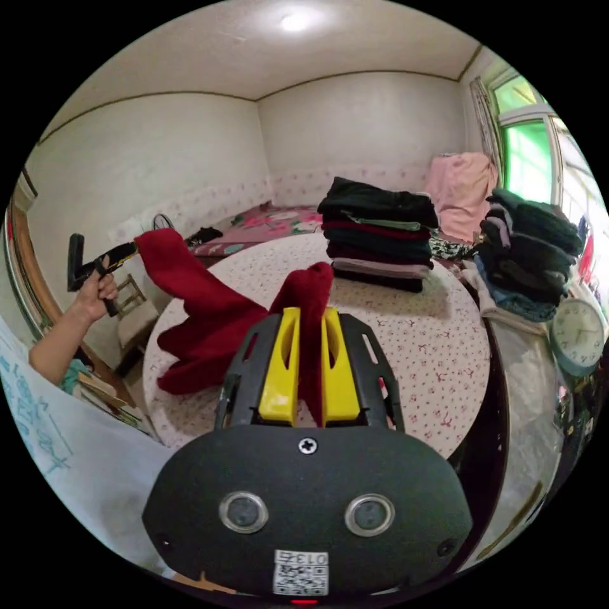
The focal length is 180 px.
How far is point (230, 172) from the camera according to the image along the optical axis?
207.1 centimetres

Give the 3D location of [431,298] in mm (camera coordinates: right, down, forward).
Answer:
(452, -44, 543)

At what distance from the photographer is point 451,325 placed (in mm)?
444

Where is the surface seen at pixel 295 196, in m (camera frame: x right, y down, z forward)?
(-0.166, -1.987, 2.755)

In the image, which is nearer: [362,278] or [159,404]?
[159,404]

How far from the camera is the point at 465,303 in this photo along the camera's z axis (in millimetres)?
498

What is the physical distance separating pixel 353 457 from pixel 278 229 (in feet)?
6.234

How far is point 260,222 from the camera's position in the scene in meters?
2.138

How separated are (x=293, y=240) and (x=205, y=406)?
3.462 ft

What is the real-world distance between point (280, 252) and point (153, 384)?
87.7cm

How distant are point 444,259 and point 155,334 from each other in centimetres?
158.6

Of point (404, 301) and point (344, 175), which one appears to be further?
point (344, 175)

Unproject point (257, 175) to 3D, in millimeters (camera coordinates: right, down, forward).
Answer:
(-824, -2309, 2475)

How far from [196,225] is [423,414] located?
107.85 inches

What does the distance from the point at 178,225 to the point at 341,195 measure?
7.214 feet

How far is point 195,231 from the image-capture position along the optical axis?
197.9 centimetres

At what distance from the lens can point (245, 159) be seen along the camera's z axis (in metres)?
2.175

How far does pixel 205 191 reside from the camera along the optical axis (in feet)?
6.190

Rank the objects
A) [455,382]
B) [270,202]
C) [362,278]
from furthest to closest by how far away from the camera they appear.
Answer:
[270,202] > [362,278] > [455,382]

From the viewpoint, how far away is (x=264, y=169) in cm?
254.0

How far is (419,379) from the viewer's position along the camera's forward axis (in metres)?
0.350

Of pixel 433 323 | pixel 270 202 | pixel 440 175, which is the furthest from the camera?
pixel 270 202

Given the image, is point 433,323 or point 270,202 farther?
point 270,202
